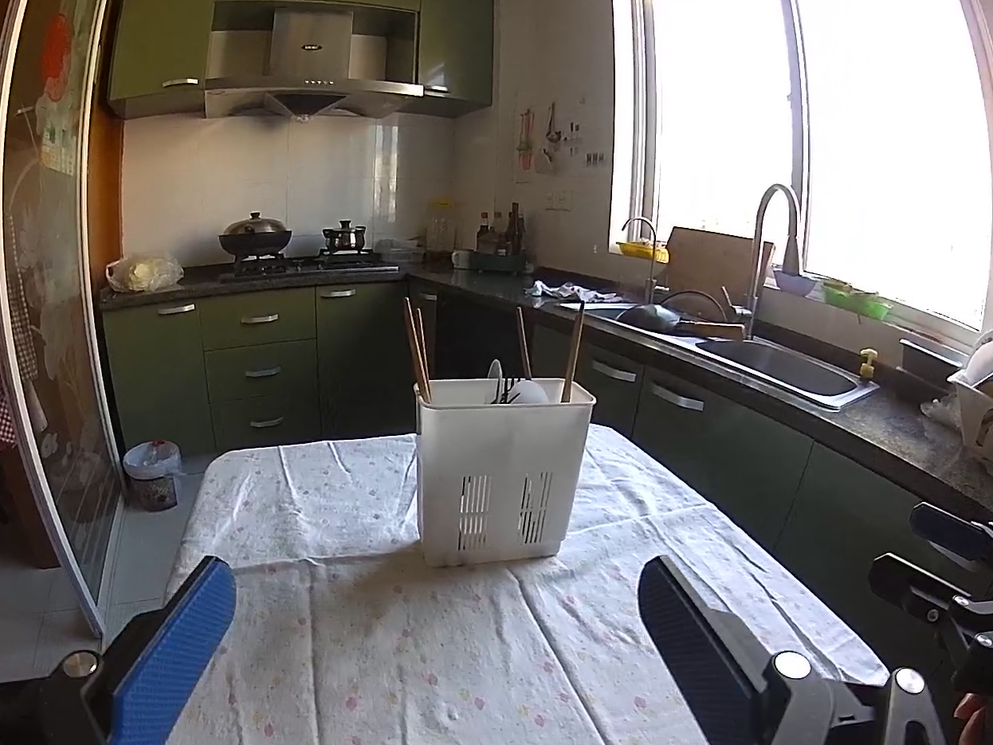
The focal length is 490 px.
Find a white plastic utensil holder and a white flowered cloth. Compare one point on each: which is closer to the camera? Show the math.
White plastic utensil holder: pixel (501, 472), depth ≈ 39.5 cm
White flowered cloth: pixel (441, 740), depth ≈ 26.7 cm
Comparison: 26.7 < 39.5
Answer: white flowered cloth
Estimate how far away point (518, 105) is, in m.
1.898
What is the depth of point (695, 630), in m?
0.078
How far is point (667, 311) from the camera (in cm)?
115.7
